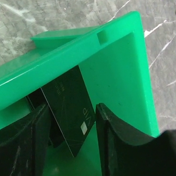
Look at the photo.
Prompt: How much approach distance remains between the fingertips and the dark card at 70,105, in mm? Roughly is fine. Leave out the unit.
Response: 9

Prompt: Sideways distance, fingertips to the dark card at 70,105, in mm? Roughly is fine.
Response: left 6

